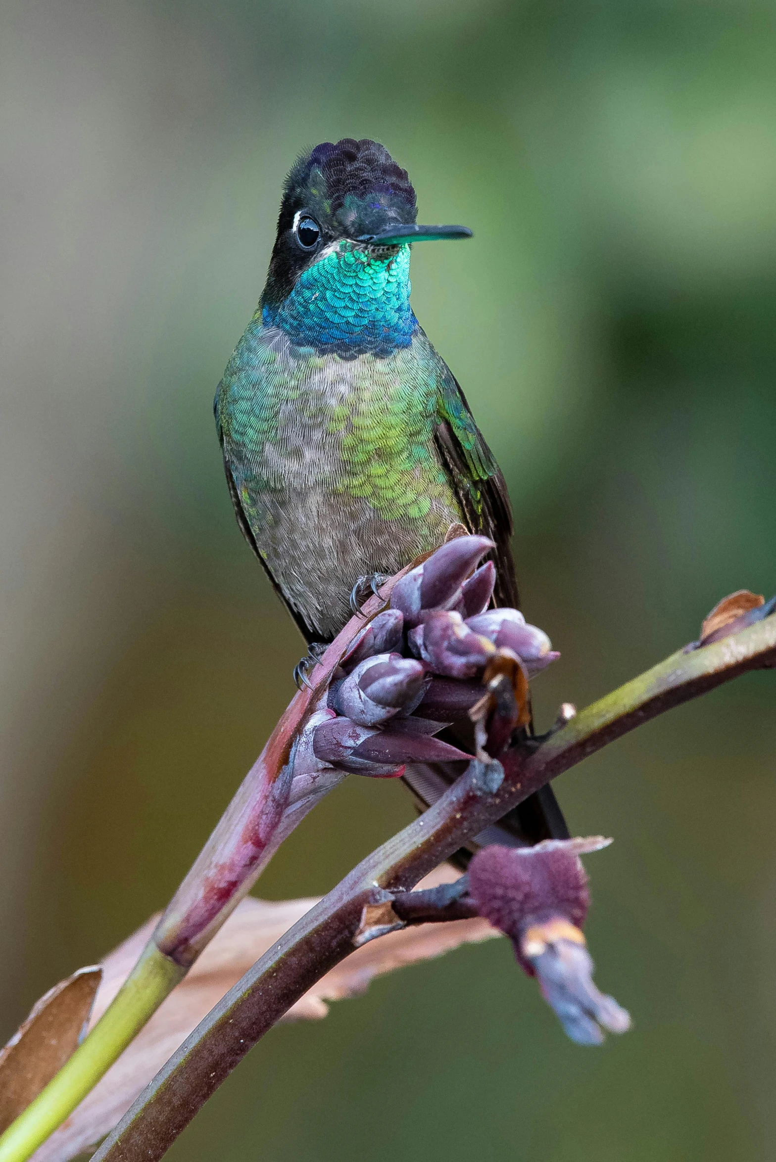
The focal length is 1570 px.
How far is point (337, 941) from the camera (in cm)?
20.4
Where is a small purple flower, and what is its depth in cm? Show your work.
Pixel: (547, 927)
Edges: (512, 848), (599, 1044)
Size in the image = sqrt((599 - 512)^2 + (1044 - 848)^2) = 214 px
True size ≈ 2.5 cm
Distance from the camera = focal length * true size / size in the image = 1570 * 2.5 / 214 = 18.3 cm
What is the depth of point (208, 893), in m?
0.236
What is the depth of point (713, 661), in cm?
19.4
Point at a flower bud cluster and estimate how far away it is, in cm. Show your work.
Pixel: (422, 666)
Edges: (338, 768), (492, 543)
Size in the image = sqrt((492 - 338)^2 + (768 - 543)^2) = 273 px
True size ≈ 3.8 cm
Distance from the camera = focal length * true size / size in the image = 1570 * 3.8 / 273 = 21.9 cm
